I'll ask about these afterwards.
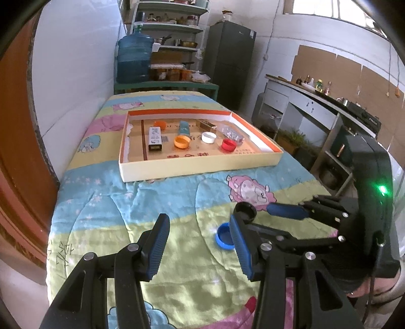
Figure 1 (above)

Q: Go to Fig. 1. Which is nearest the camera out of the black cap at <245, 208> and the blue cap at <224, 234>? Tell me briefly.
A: The blue cap.
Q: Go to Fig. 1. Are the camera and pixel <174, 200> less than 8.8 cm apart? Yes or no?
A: no
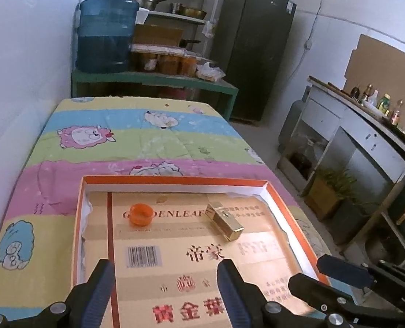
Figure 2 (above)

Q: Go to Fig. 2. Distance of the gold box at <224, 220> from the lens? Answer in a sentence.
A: I'd estimate 28.8 cm.
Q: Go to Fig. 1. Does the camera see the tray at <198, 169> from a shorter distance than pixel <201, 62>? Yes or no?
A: yes
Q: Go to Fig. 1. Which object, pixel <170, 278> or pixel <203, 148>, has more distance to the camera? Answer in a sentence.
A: Pixel <203, 148> is further away.
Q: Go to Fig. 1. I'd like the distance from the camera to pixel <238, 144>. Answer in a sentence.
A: I'd estimate 33.7 cm.
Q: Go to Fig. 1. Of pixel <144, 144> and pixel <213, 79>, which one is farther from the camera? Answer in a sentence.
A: The more distant is pixel <213, 79>.
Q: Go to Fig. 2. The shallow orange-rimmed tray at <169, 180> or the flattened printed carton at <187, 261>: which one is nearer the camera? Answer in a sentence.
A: That's the flattened printed carton.
